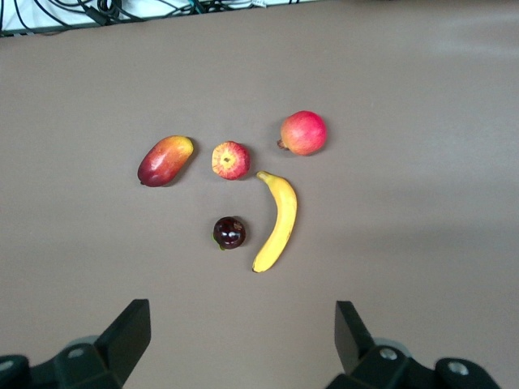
Should the end effector go left or right so it's aligned with the banana at (x=280, y=221)? Format: JSON
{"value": "right"}
I need the approach-axis distance from the fingertips to the banana at (x=280, y=221). I need it in centimeters. Roughly is fine. Format: JSON
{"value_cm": 40}
